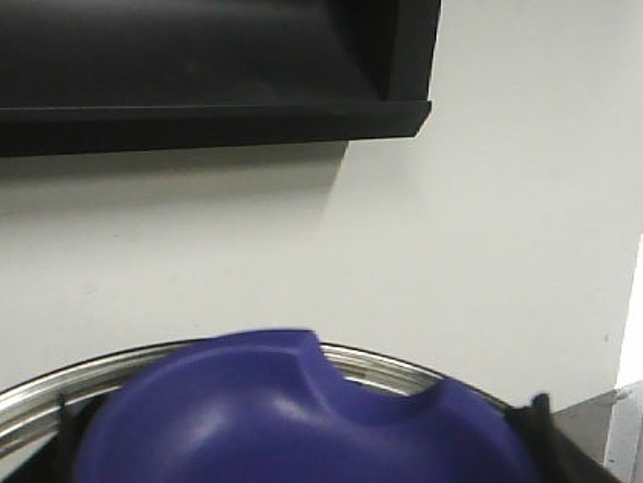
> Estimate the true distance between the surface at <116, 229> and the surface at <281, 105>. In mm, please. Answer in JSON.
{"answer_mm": 123}
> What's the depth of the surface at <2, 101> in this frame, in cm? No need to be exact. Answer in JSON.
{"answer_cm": 34}
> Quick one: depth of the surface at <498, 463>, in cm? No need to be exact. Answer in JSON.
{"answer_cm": 10}
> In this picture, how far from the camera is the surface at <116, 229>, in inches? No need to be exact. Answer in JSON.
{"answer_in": 17}
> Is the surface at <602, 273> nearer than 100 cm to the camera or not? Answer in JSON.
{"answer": true}
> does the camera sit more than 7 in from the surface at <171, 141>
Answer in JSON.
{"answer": true}
